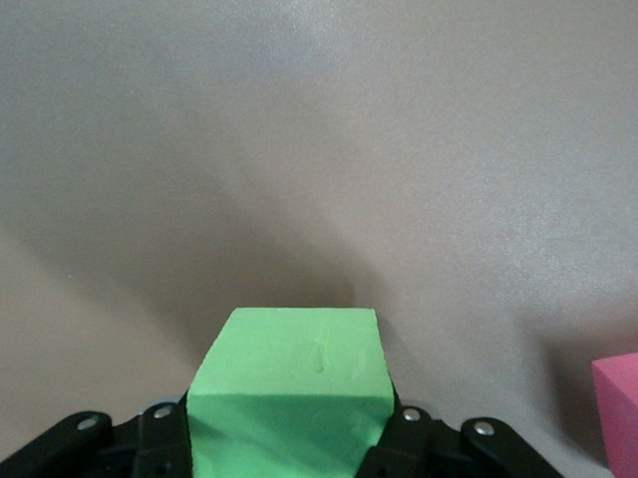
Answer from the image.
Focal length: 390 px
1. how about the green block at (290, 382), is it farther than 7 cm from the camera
Yes
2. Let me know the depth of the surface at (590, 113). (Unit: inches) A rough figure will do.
Around 6 in
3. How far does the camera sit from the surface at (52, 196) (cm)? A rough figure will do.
Around 18 cm
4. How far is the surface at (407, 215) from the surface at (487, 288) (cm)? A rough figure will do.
Around 5 cm
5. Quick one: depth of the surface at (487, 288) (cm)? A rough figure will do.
Around 17 cm
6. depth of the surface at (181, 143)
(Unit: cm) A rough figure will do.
Around 17 cm
